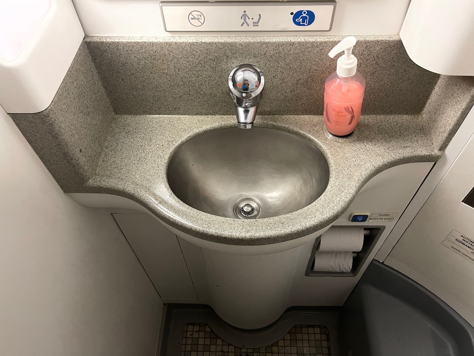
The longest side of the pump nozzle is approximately 6.4cm.
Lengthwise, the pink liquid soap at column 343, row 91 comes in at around 17.5cm.
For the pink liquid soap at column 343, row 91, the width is 6.9cm.
